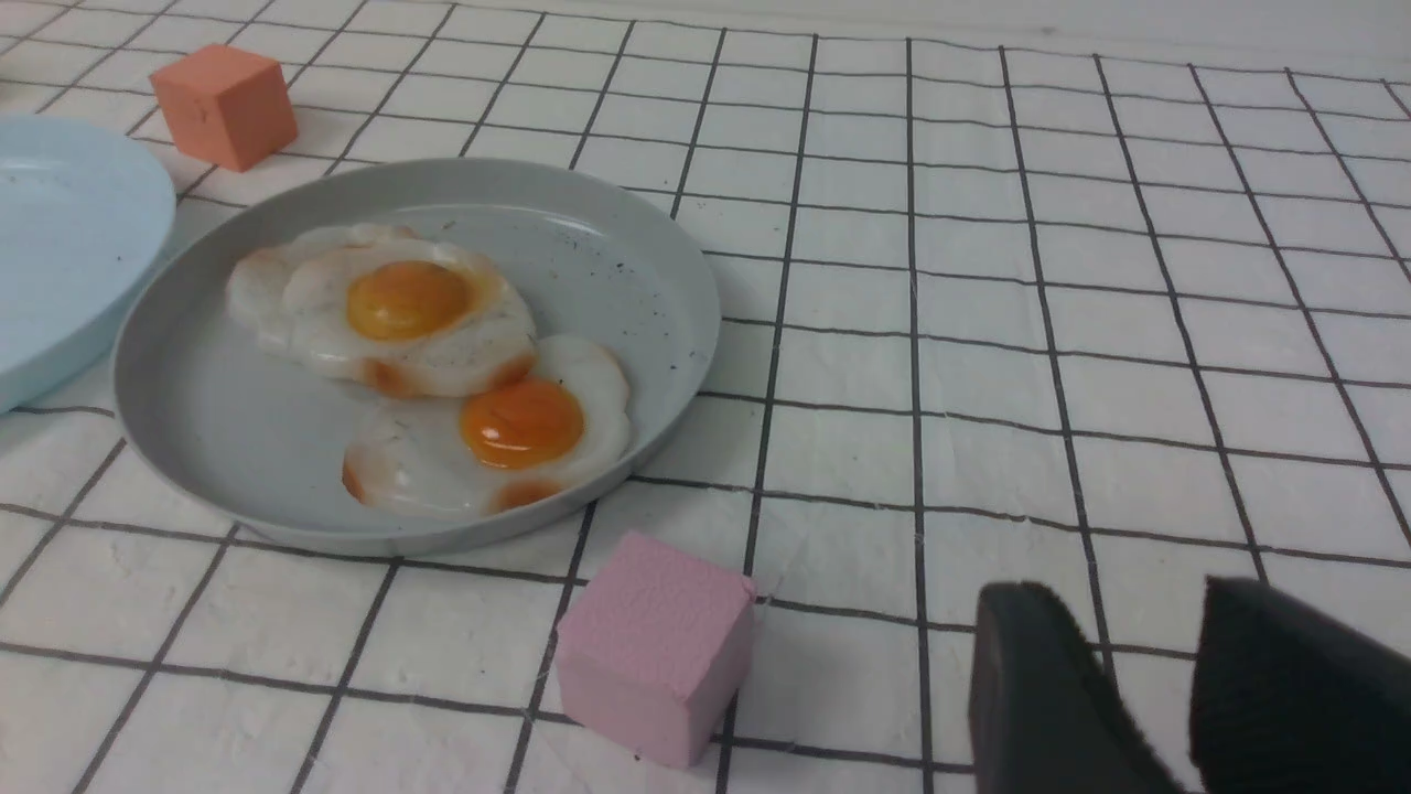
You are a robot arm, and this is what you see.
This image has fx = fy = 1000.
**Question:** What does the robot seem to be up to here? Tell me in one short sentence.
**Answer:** It seems to be doing a tabletop pick-and-place task with blocks, plates and what look like toy fried eggs.

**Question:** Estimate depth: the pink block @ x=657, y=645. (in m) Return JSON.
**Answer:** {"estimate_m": 0.221}

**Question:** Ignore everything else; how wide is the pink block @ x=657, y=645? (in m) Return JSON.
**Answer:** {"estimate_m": 0.044}

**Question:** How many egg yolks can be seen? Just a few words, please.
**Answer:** Two egg yolks

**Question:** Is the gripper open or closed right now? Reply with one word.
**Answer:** Open

